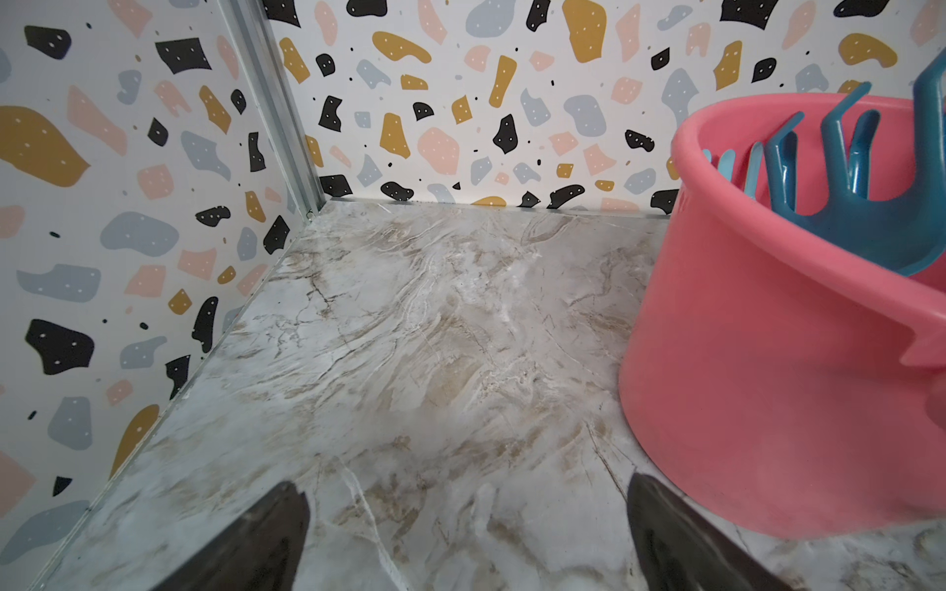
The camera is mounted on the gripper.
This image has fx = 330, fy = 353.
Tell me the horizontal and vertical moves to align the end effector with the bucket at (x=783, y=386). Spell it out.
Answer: right by thirteen centimetres, up by zero centimetres
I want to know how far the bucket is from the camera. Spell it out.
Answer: thirteen centimetres
